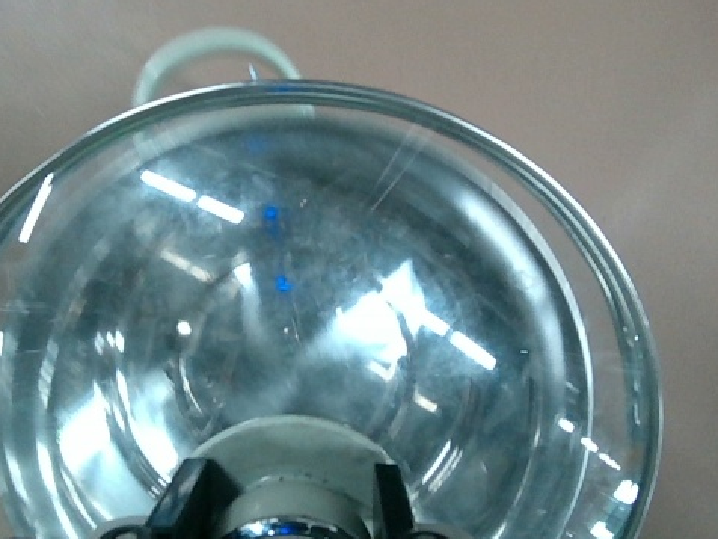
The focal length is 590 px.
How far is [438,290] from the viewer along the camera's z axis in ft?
0.84

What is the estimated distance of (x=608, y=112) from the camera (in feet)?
1.22

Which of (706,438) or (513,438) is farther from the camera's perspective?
(706,438)

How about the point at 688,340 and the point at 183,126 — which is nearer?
the point at 183,126

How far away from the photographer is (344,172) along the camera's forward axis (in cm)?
24.0

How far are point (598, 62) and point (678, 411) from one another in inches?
9.04

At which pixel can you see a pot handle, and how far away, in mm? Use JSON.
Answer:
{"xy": [210, 53], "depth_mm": 339}

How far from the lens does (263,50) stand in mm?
342

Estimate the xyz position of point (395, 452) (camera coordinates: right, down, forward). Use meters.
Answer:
(0.017, 0.085, 0.270)

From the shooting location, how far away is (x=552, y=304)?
23.2 cm

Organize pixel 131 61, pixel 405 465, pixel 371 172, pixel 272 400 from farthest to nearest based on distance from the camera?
1. pixel 131 61
2. pixel 272 400
3. pixel 405 465
4. pixel 371 172

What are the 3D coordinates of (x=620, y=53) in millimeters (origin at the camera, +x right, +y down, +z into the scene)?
(160, -132, 370)

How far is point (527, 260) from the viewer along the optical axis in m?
0.23

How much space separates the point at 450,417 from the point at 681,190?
230 millimetres

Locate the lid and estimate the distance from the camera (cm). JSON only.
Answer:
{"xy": [291, 319], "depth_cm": 28.5}

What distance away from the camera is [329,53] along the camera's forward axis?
347mm

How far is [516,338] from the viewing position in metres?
0.24

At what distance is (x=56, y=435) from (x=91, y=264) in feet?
0.23

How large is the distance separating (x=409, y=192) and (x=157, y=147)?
3.80 inches
